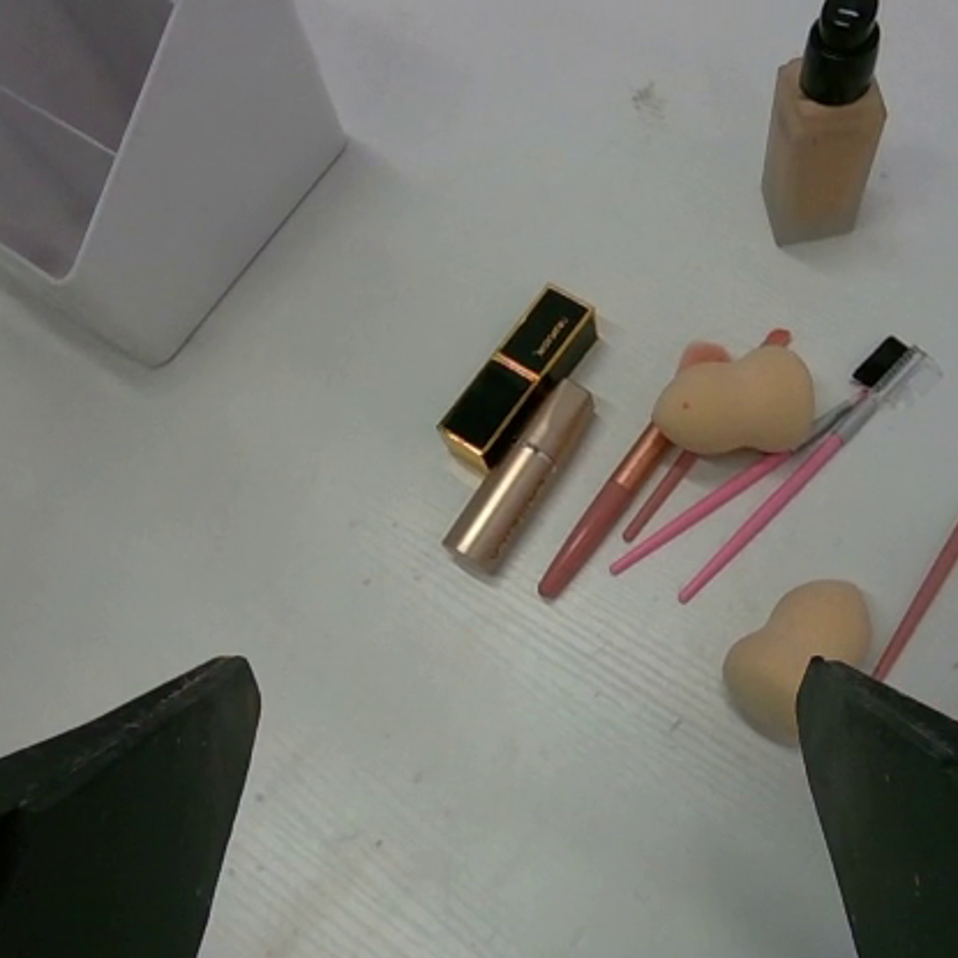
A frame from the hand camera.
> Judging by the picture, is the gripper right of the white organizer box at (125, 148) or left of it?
right
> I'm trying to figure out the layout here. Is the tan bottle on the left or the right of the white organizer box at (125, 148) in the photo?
right
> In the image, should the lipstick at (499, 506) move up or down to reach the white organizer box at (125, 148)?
up
